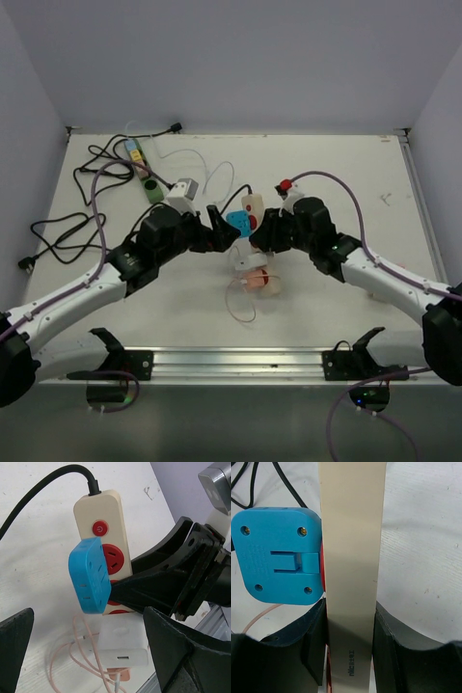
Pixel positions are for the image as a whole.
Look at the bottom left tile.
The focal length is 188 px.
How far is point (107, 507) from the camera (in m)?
0.176
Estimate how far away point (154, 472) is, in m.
0.682
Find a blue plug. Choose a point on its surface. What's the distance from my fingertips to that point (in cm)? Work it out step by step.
Where the fingertips would meet: at (88, 610), depth ≈ 14.8 cm
Blue plug: at (89, 577), depth ≈ 15.2 cm
Ahead = object depth − fingertip depth = 15.2 − 14.8 = 0.4 cm
Right of the fingertips ≈ 0.0 cm
Down from the fingertips ≈ -2.5 cm
Total distance = √(ahead² + right² + down²) = √(0.4² + 0.0² + (-2.5)²) = 2.5 cm
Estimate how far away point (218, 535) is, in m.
0.172
